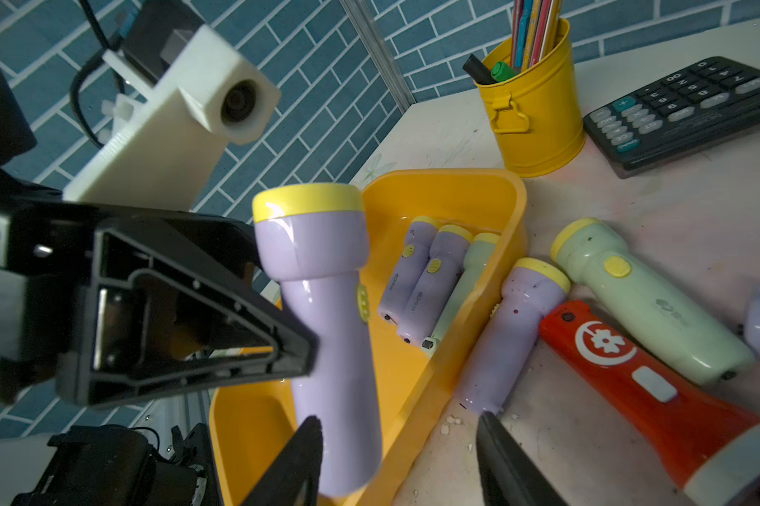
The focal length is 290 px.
the pencil cup @ 532,104 depth (inches) = 11.1
the calculator depth (inches) = 9.6
the pencil cup @ 532,104 sideways distance from gripper (inches; positive means right) = 5.4
TCP correction for the calculator (inches; count right and up as positive) = [10.8, 3.8]
